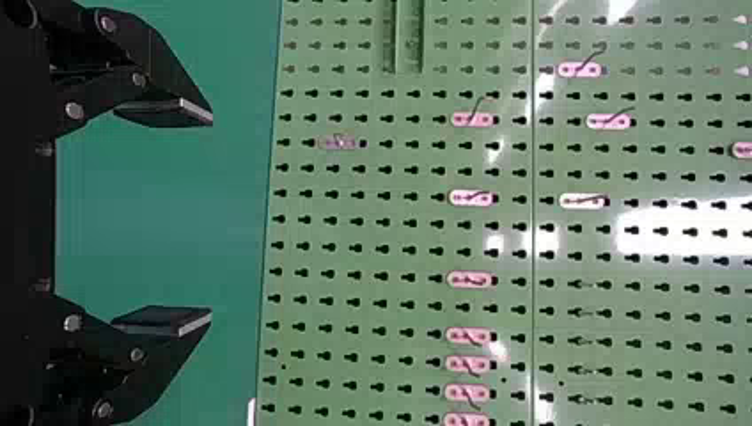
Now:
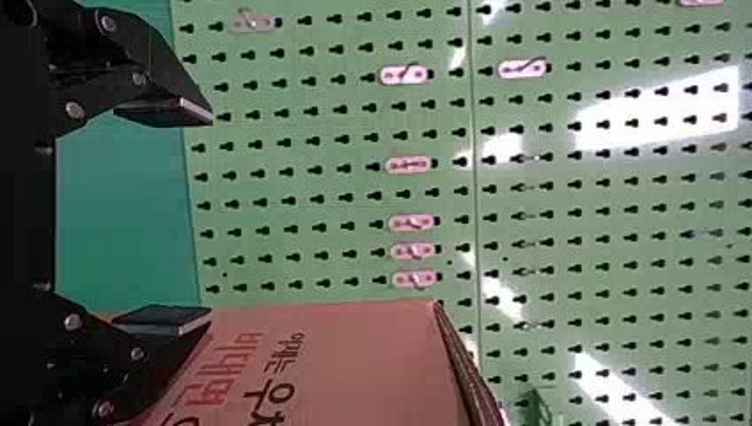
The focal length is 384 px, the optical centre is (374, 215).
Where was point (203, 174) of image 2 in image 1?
[277, 269]
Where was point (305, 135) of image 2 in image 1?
[376, 243]
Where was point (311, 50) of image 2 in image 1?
[389, 169]
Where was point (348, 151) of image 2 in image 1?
[414, 262]
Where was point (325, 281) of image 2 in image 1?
[379, 384]
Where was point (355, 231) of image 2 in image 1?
[413, 338]
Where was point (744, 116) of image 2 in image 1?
out of view
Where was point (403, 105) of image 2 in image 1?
[468, 224]
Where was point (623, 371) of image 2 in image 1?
out of view
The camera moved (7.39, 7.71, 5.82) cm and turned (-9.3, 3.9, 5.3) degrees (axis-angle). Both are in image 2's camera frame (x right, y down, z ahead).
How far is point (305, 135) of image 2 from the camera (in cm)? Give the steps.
Same point in image 1: (376, 243)
Lens distortion: small
Without the rotation = (376, 243) rotated by (9.3, -3.9, -5.3) degrees = (349, 181)
Disparity in y = 181 − 135 = 46 px
Pixels from centre = 181 − 215 = -34 px
Depth = (focal length × move down − pixels from centre × move ahead) ÷ disparity = (384 × 7.71 − (-34) × 5.82) ÷ 46 = (2960.64 − (-197.88)) ÷ 46 = 3158.52 ÷ 46 = 68.7 cm
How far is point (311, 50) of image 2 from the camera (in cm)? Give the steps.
Same point in image 1: (389, 169)
Lens distortion: small
Without the rotation = (389, 169) rotated by (9.3, -3.9, -5.3) degrees = (355, 104)
Disparity in y = 104 − 50 = 54 px
Pixels from centre = 104 − 215 = -111 px
Depth = (focal length × move down − pixels from centre × move ahead) ÷ disparity = (384 × 7.71 − (-111) × 5.82) ÷ 54 = (2960.64 − (-646.02)) ÷ 54 = 3606.66 ÷ 54 = 66.8 cm
